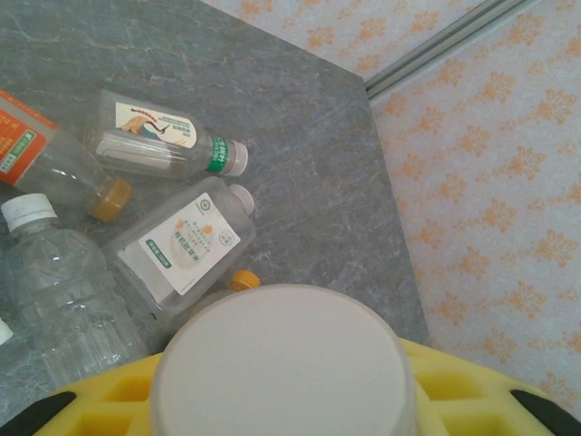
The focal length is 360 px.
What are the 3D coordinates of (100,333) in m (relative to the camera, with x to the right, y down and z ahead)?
(-0.134, 0.083, 0.256)

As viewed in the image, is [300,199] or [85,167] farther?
[300,199]

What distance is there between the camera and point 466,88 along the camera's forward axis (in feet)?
2.130

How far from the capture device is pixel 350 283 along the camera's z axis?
539mm

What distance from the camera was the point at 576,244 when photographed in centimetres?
52.1

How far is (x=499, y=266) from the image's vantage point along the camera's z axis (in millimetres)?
597

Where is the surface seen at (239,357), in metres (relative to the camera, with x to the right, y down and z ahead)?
(-0.008, 0.025, 0.064)

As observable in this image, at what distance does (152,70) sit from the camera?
16.29 inches

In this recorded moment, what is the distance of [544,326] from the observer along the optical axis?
1.791ft

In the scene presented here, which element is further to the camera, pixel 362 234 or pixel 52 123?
pixel 362 234

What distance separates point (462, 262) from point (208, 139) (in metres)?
0.510

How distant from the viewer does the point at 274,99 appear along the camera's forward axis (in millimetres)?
546

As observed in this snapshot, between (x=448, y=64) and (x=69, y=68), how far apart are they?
63.2 cm

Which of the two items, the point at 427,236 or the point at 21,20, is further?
the point at 427,236

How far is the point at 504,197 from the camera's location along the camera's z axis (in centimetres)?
59.7

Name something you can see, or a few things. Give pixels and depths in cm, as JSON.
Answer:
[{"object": "orange-labelled bottle", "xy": [36, 153], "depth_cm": 26.0}, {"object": "orange-capped bottle", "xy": [242, 279], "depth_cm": 36.5}]

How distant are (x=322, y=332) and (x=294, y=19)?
61.1 centimetres

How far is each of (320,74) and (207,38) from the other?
239mm
